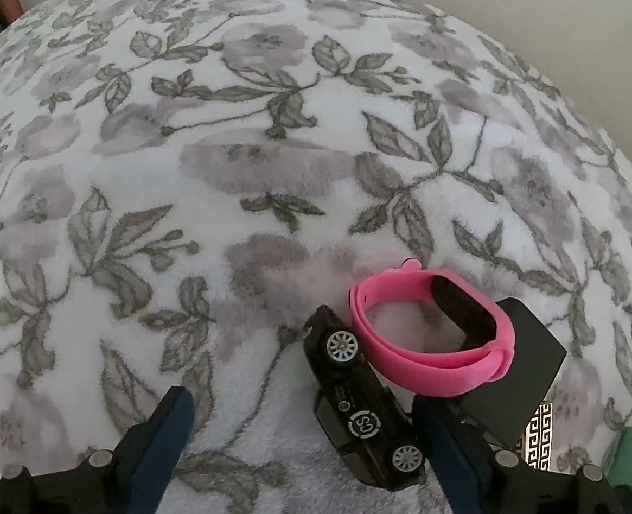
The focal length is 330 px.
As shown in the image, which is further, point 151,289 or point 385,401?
point 151,289

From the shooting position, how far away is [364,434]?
0.317 feet

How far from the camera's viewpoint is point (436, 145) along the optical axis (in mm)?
179

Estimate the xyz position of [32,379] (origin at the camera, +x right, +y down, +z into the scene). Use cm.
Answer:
(-13.7, 5.4, 10.9)

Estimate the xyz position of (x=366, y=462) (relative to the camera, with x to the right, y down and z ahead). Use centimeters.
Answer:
(1.8, 6.8, 9.5)

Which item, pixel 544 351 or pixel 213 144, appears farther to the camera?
pixel 213 144

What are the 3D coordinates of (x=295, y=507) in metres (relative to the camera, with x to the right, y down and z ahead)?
(-0.007, 0.100, 0.106)

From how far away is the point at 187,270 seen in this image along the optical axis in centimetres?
13.7

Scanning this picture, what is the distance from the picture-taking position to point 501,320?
99 mm

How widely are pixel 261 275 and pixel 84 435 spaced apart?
11.0 centimetres

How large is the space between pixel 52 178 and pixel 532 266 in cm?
27.7

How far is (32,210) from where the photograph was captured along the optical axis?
14.0cm

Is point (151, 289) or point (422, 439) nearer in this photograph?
point (422, 439)

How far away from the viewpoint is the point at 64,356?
0.116 m

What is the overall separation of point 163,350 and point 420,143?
170mm

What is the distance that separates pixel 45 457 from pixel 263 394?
116 mm

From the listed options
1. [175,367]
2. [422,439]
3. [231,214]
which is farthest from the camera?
[231,214]

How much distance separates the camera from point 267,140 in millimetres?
169

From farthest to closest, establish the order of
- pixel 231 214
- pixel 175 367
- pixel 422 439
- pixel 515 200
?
pixel 515 200, pixel 231 214, pixel 175 367, pixel 422 439

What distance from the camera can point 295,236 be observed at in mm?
148

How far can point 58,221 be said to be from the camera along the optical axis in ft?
0.454

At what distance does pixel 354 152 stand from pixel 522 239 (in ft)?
0.339

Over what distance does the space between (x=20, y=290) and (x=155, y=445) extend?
5.19 inches
